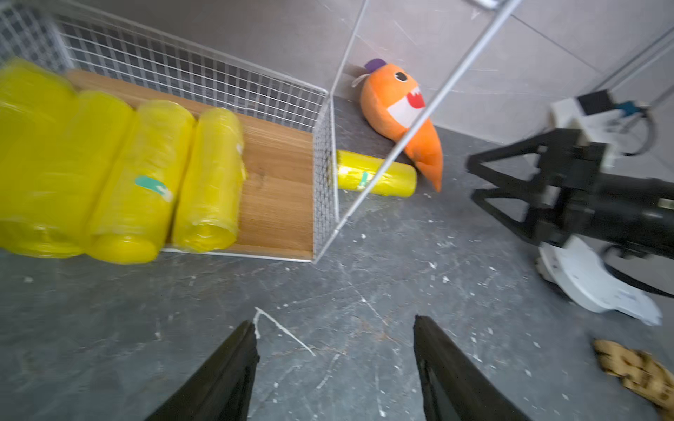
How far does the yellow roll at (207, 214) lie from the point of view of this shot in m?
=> The yellow roll at (207, 214) appears at a camera distance of 0.188 m.
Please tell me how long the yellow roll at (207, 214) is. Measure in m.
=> The longest visible dimension of the yellow roll at (207, 214) is 0.141 m.
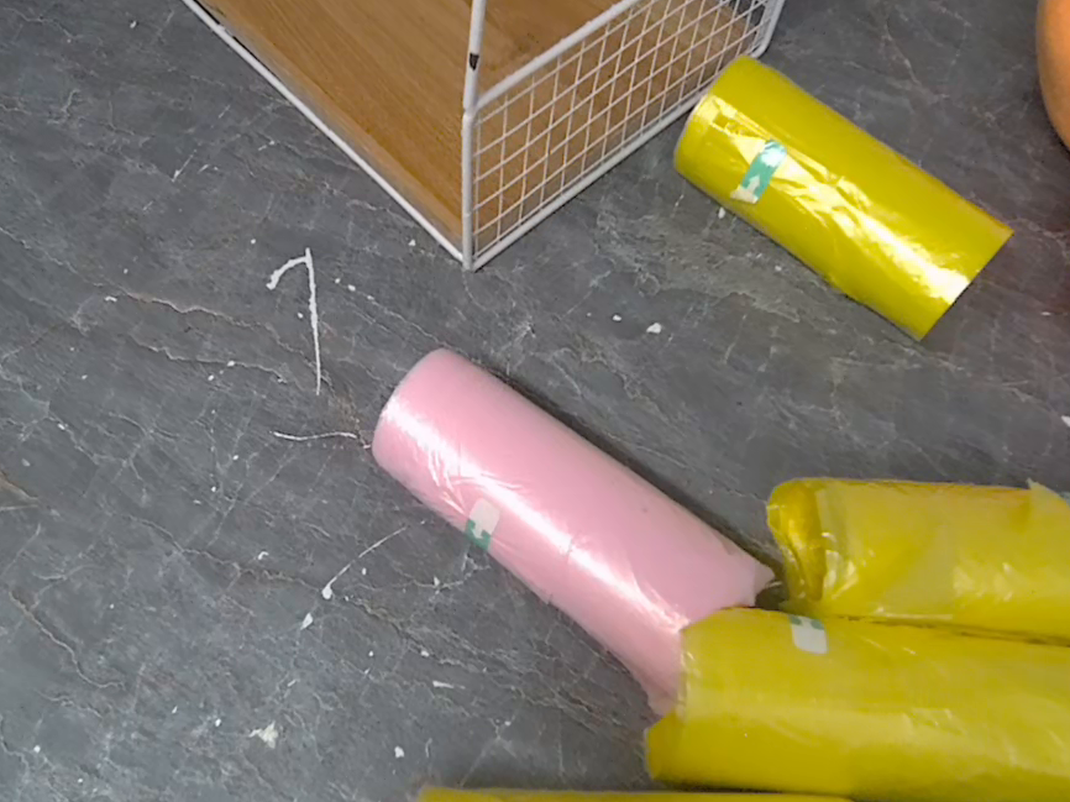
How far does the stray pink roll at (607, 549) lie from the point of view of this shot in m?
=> The stray pink roll at (607, 549) appears at a camera distance of 0.268 m.
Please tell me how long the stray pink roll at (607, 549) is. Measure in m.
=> The longest visible dimension of the stray pink roll at (607, 549) is 0.123 m.
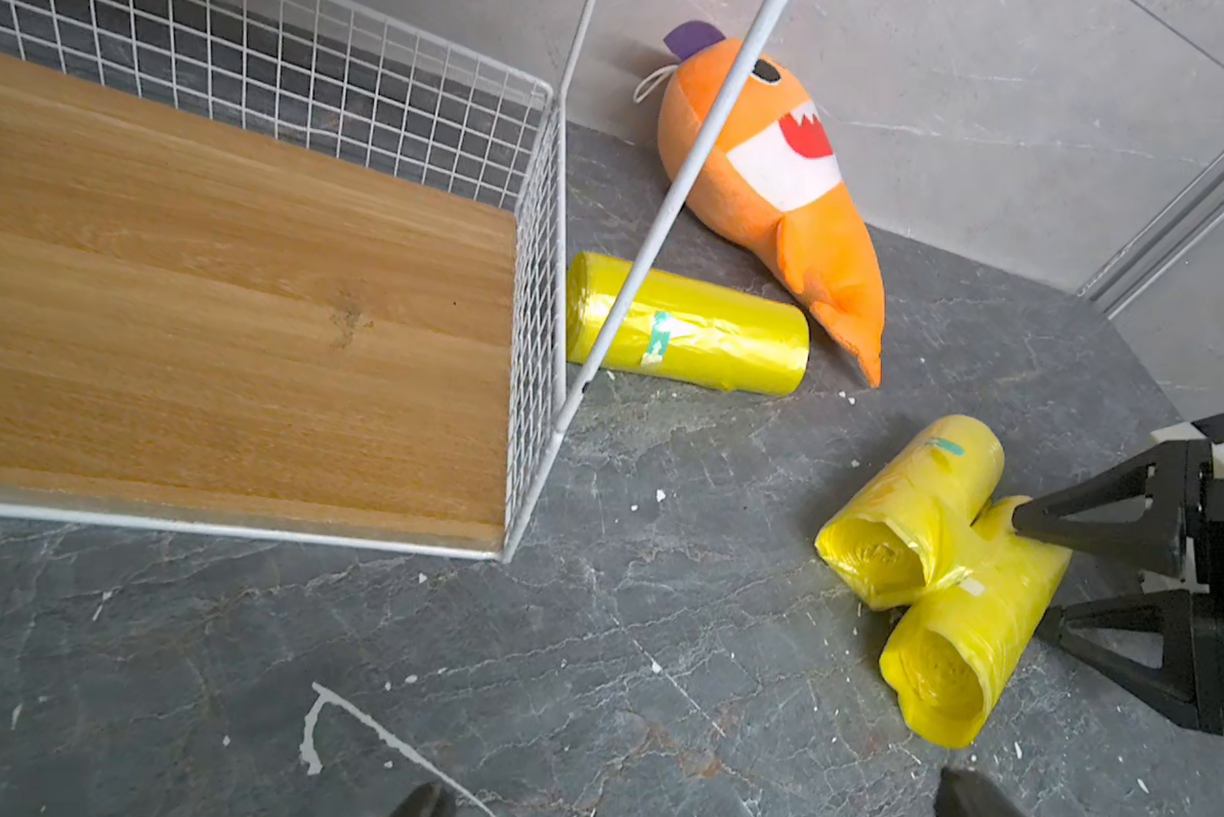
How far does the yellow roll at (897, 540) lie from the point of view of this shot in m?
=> The yellow roll at (897, 540) appears at a camera distance of 0.319 m.
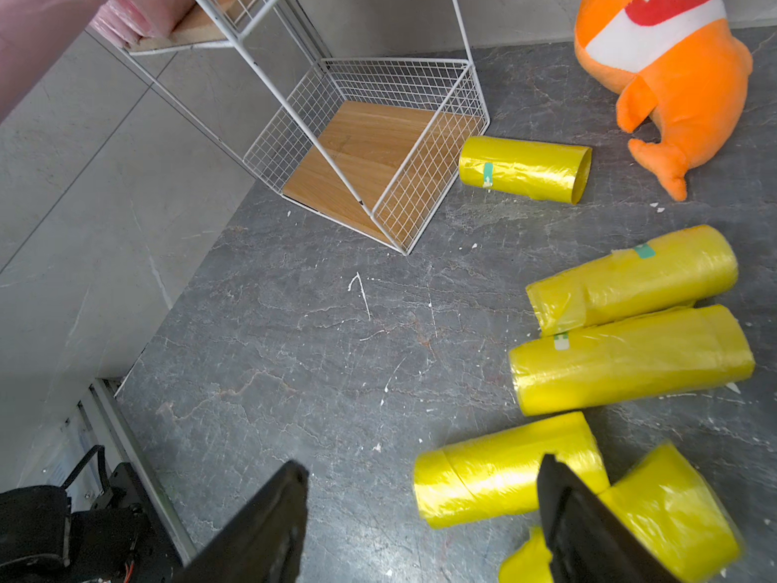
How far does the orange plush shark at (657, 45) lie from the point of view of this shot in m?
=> The orange plush shark at (657, 45) appears at a camera distance of 0.289 m.
